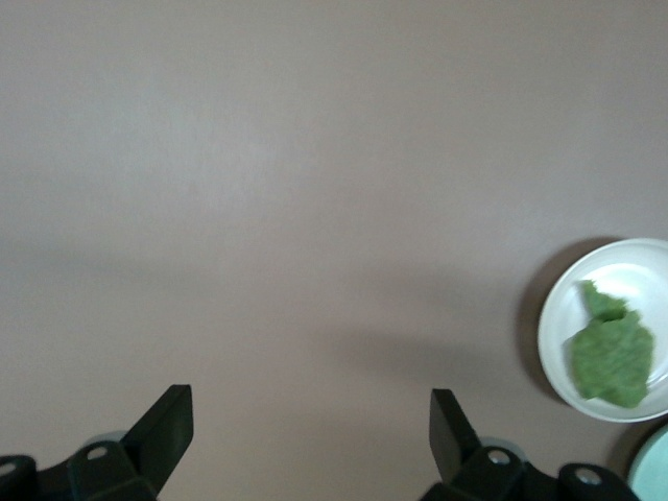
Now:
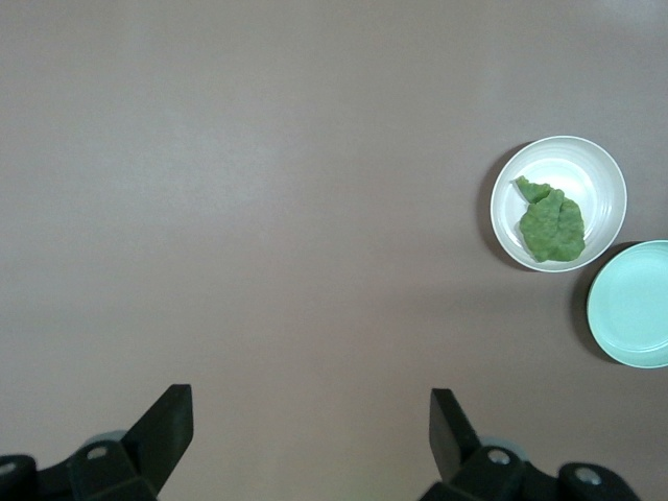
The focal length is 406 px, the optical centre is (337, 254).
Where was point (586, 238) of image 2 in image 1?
[650, 382]
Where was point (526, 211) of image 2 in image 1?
[585, 327]
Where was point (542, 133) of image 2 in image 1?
[632, 229]
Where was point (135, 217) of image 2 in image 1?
[49, 190]
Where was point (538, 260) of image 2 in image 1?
[582, 395]
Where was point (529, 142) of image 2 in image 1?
[611, 237]
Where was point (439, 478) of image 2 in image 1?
on the gripper
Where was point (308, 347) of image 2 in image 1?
[245, 430]
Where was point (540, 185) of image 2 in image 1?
[614, 299]
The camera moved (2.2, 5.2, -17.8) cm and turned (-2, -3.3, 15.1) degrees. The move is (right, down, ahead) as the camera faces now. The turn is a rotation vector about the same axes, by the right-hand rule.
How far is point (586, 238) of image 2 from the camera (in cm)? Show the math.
In image 1: (650, 382)
Lens distortion: small
Without the rotation = (650, 382) rotated by (2, 3.3, -15.1) degrees = (709, 280)
Parallax in x = 709 - 586 = 123 px
Pixels from centre = 709 - 337 = 372 px
Depth = (focal length * move right - pixels from centre * move ahead) / parallax = (406 * 2.2 - 372 * (-17.8)) / 123 = (893.2 - (-6621.6)) / 123 = 7514.8 / 123 = 61.1 cm
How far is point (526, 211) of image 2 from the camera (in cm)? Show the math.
In image 1: (585, 327)
Lens distortion: small
Without the rotation = (585, 327) rotated by (2, 3.3, -15.1) degrees = (626, 243)
Parallax in x = 626 - 526 = 100 px
Pixels from centre = 626 - 337 = 289 px
Depth = (focal length * move right - pixels from centre * move ahead) / parallax = (406 * 2.2 - 289 * (-17.8)) / 100 = (893.2 - (-5144.2)) / 100 = 6037.4 / 100 = 60.4 cm
